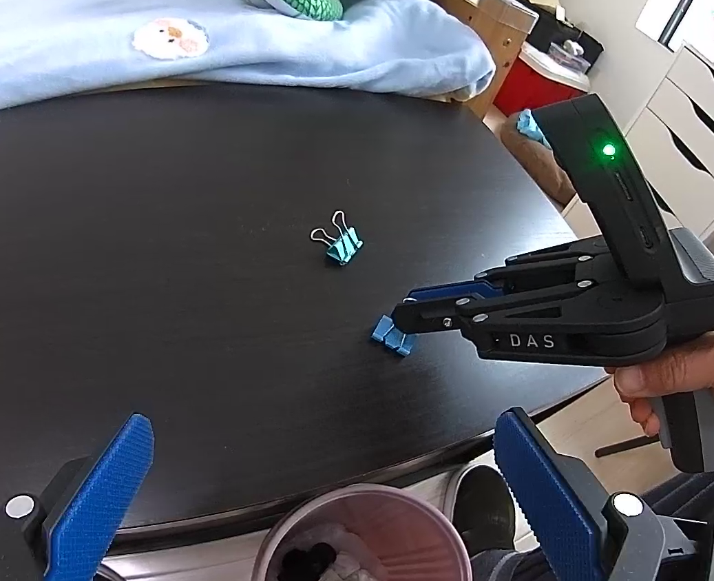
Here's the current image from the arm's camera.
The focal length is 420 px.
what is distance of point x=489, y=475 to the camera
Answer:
59.4 cm
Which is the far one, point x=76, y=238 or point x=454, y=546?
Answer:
point x=454, y=546
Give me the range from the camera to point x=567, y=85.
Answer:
140.6 cm
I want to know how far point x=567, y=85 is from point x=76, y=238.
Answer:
174.7 cm
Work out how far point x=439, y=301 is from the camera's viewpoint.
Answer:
22.6 cm
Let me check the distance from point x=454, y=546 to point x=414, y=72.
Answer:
52.2 cm
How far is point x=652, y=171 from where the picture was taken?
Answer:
84.4 cm
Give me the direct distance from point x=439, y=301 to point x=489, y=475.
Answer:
49.1 cm
